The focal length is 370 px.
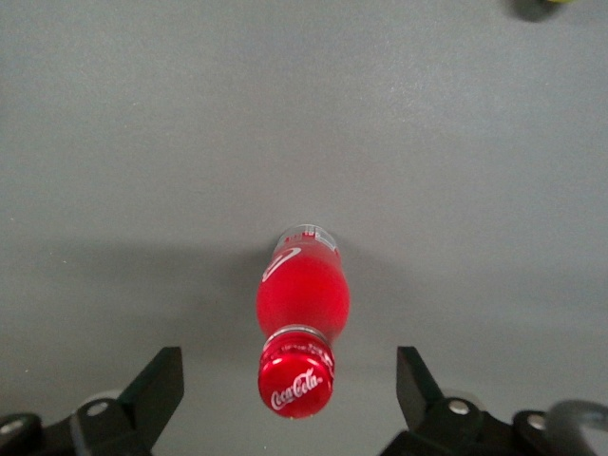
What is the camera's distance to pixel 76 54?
0.278 meters

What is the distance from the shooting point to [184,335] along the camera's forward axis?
318mm

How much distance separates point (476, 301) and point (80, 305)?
1.122ft

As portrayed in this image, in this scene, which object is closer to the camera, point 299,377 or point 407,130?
point 299,377

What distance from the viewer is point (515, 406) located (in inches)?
13.10

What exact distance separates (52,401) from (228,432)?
0.161 metres

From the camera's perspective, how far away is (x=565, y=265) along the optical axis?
31.1cm

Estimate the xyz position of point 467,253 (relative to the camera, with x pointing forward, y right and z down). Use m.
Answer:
(0.308, 0.135, 0.021)

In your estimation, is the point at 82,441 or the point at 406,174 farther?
the point at 406,174

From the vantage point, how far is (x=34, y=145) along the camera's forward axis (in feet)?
0.950

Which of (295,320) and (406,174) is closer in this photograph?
(295,320)

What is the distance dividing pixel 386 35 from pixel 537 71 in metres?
0.122

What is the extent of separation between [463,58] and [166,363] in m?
0.291

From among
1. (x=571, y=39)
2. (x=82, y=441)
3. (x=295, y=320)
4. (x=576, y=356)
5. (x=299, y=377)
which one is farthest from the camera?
(x=576, y=356)

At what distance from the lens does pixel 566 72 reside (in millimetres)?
284

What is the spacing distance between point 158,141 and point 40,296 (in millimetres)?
171

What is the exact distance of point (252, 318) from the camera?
12.43 inches

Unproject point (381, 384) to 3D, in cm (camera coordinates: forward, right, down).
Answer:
(32.7, 6.6, 14.0)

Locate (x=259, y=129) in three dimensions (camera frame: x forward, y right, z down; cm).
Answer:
(28.9, -3.8, -7.8)

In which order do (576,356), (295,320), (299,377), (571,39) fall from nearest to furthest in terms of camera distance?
(299,377) → (295,320) → (571,39) → (576,356)

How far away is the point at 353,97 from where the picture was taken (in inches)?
11.24

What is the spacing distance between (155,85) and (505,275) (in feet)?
1.072

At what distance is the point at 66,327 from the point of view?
31.6 centimetres
